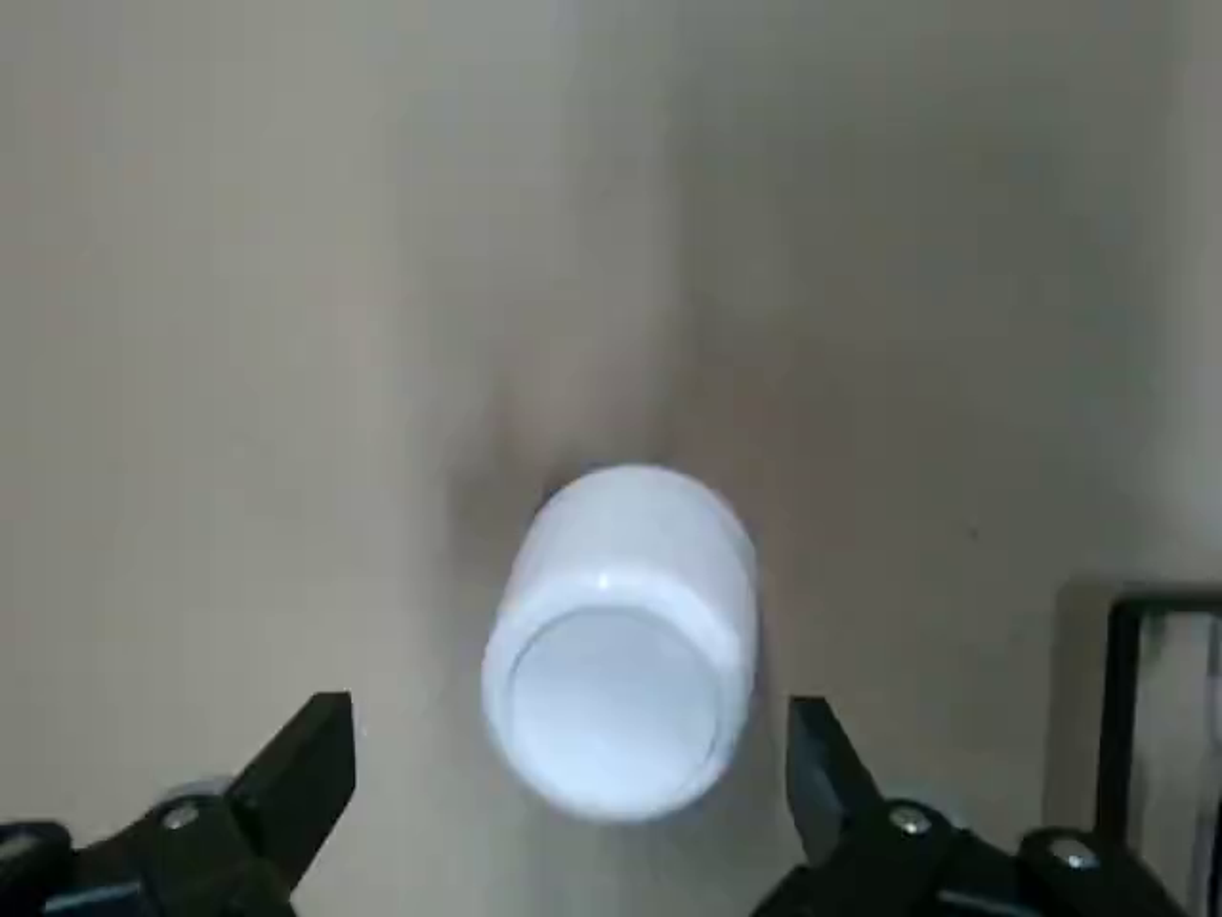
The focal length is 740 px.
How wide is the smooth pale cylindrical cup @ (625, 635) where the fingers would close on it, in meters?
0.054 m.
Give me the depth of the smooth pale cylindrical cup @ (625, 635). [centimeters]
14.6 cm.
